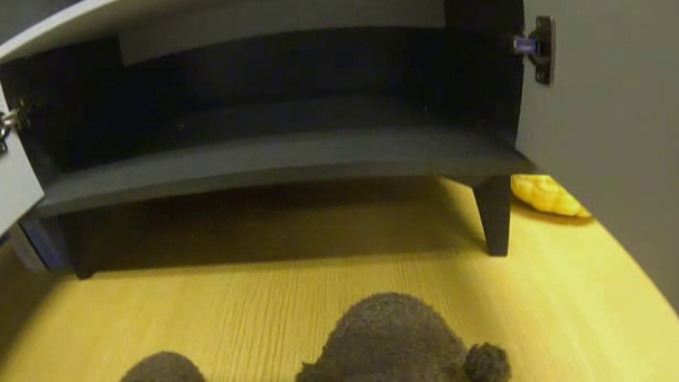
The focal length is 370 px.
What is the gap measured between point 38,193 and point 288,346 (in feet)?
1.002

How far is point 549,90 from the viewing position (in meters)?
0.220

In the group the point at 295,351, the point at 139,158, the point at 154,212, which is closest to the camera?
the point at 295,351

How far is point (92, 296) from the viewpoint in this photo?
0.317 metres

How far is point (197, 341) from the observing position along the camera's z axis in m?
0.260

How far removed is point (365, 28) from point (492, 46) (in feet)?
0.866

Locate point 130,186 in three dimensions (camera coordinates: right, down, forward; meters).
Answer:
(-0.179, -0.013, 0.277)

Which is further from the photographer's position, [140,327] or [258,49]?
[258,49]

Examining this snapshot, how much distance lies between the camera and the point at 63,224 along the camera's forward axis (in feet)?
1.107

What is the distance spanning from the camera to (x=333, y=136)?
0.338 m

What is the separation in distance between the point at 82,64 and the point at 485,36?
1.615 ft

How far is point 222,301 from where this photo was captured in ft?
0.997

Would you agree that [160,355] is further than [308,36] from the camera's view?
No

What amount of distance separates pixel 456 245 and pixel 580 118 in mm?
212

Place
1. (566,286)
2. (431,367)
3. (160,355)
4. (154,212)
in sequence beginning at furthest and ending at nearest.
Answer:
(154,212), (566,286), (160,355), (431,367)

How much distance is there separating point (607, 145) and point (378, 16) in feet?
1.432

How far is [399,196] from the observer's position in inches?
18.02

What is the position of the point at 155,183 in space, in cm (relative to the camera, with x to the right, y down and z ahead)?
(-15.3, -1.4, 27.6)

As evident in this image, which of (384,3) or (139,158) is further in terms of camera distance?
(384,3)

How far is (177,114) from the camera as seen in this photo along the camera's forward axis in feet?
1.736

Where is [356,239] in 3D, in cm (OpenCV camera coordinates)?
(1.9, 5.8, 38.0)

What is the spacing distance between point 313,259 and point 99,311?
0.239 meters

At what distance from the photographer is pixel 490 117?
1.090 feet
